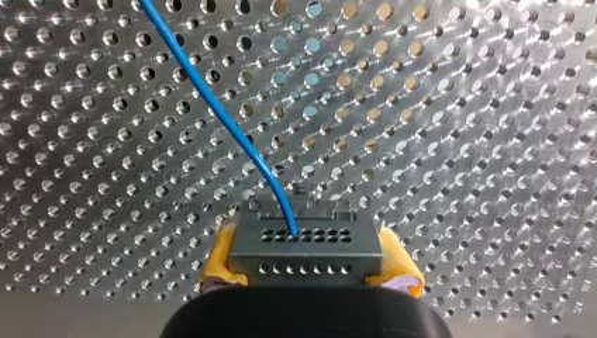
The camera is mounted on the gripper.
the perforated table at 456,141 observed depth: 26.9 centimetres.
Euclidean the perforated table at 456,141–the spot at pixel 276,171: 11.8 centimetres.
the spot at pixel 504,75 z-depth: 25.2 centimetres.
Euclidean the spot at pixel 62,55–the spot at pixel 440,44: 22.7 centimetres.
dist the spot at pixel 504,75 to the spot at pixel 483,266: 13.6 centimetres.
